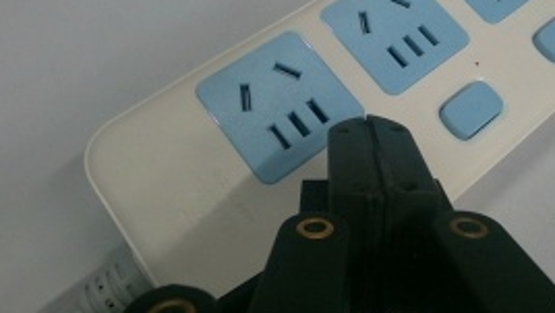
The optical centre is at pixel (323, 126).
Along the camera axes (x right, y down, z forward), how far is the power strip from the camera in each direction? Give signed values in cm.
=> (4.1, -2.7, 13.7)
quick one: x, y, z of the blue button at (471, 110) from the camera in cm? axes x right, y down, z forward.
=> (4.2, -0.5, 12.8)
